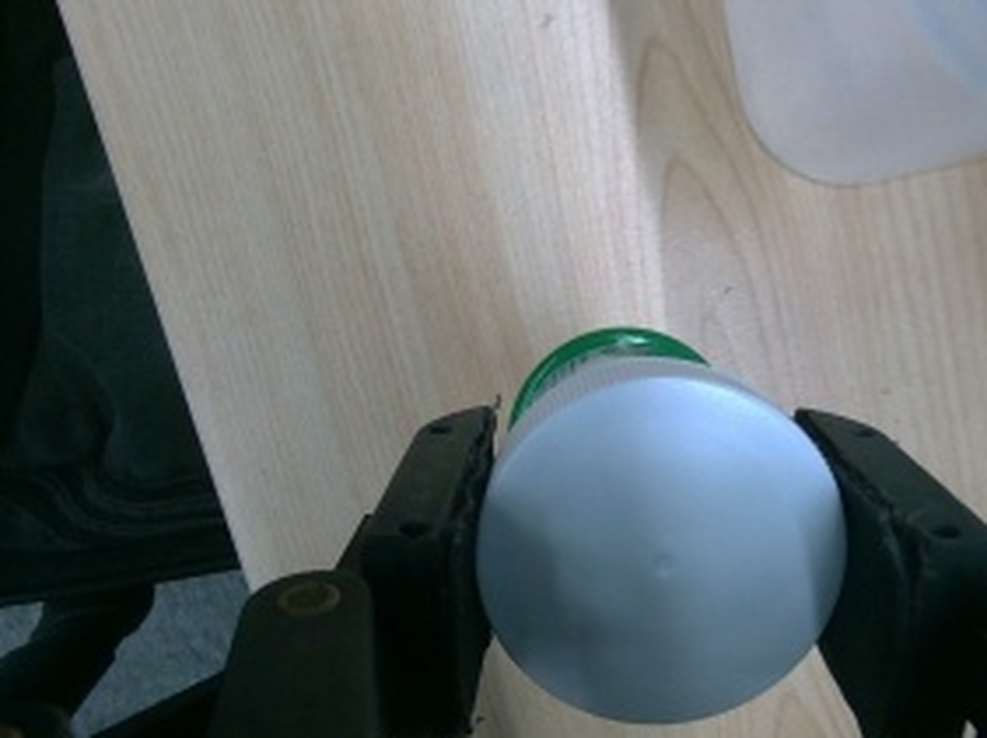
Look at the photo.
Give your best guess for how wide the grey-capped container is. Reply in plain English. Something like 4 centimetres.
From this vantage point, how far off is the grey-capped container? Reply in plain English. I'd estimate 8 centimetres.
